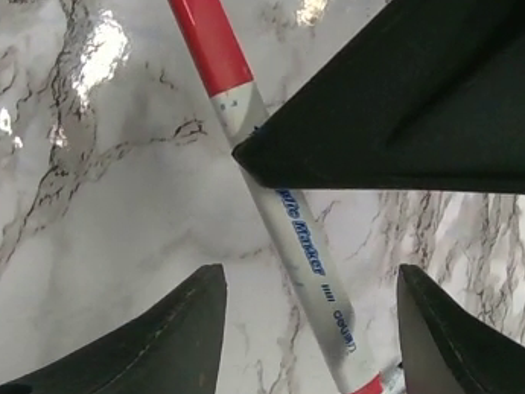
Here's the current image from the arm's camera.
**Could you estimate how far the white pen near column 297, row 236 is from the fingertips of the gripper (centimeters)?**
1.2 centimeters.

